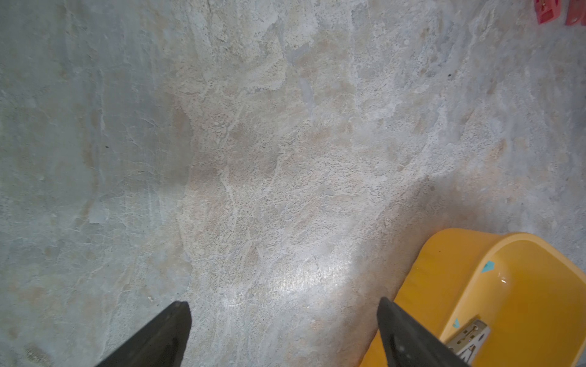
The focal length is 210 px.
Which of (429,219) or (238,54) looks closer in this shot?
(238,54)

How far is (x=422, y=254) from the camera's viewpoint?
0.721 ft

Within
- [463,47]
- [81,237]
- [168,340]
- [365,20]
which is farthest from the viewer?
[463,47]

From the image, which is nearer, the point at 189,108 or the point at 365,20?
the point at 189,108

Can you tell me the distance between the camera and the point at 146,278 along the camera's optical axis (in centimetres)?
17.0

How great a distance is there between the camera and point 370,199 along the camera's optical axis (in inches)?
8.32

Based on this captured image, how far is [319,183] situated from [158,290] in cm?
16.8

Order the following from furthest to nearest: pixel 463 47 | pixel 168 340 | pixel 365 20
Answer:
pixel 463 47
pixel 365 20
pixel 168 340

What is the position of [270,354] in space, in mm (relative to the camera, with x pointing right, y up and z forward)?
(-23, -159, 199)

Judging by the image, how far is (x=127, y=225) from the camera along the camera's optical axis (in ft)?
0.540

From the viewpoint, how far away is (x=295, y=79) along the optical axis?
185 mm

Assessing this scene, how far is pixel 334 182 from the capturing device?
0.201 metres

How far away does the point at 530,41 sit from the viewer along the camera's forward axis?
23.8 centimetres

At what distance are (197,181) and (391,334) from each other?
0.536 ft

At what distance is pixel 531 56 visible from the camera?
24.1 centimetres

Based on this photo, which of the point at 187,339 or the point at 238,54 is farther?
the point at 238,54

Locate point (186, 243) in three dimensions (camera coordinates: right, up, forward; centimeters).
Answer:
(-9.3, -4.9, 17.5)

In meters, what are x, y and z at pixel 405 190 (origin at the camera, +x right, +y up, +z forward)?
(0.118, -0.007, 0.219)

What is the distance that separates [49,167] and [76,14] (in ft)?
0.350

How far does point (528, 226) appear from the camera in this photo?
0.858 ft

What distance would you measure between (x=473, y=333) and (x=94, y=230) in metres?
0.394

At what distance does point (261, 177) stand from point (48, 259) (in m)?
0.178

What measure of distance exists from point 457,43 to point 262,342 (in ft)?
1.124
